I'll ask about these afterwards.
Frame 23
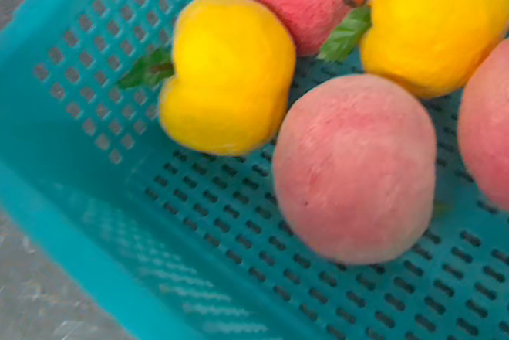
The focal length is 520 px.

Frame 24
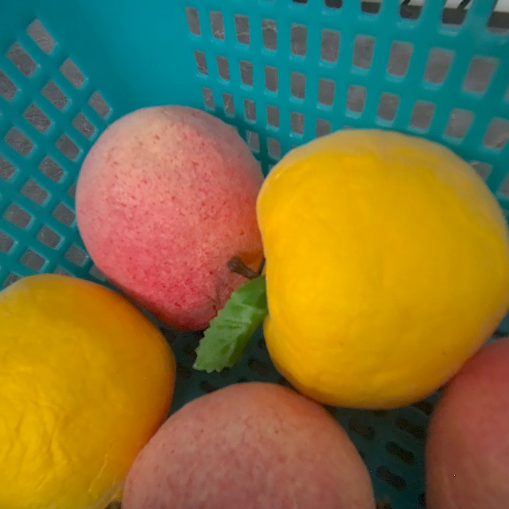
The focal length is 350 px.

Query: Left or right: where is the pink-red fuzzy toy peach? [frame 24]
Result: left
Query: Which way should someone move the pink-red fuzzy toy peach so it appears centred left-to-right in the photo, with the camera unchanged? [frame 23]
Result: left
